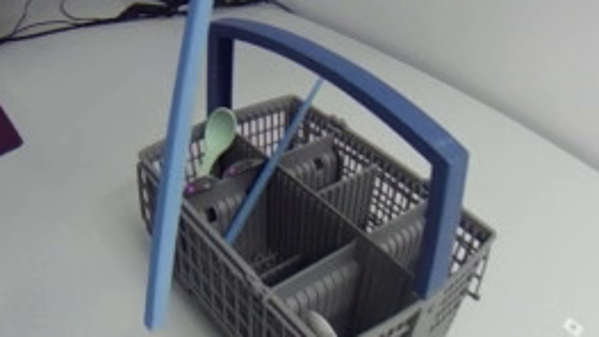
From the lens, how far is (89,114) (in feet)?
2.113

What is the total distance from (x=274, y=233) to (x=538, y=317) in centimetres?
24.5

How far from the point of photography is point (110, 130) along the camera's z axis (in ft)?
2.004

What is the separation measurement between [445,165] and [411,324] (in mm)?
106

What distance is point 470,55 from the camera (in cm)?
71.4

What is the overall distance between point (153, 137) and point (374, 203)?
0.313m

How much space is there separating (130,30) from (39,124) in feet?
1.032

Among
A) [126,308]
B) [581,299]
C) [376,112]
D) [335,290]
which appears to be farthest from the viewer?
[581,299]

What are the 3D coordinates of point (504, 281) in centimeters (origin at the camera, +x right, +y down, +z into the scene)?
(19.0, 9.9, 44.2)

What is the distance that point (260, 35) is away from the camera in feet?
1.012

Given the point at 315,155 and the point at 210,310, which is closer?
the point at 210,310

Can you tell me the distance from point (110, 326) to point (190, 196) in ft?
0.437

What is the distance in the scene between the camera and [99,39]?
2.793 feet

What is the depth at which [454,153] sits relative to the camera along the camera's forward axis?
231mm

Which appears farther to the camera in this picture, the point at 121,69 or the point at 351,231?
the point at 121,69

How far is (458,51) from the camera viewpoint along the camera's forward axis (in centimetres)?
72.6

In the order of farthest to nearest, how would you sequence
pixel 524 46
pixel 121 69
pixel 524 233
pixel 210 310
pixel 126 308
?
1. pixel 121 69
2. pixel 524 46
3. pixel 524 233
4. pixel 126 308
5. pixel 210 310

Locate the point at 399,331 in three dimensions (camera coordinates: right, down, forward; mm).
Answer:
(58, 92, 282)

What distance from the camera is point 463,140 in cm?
62.6

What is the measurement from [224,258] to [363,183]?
12.7cm

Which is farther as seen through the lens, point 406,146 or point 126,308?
point 406,146

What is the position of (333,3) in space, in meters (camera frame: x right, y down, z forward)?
(0.062, -0.291, 0.880)

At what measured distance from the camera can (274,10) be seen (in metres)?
0.965
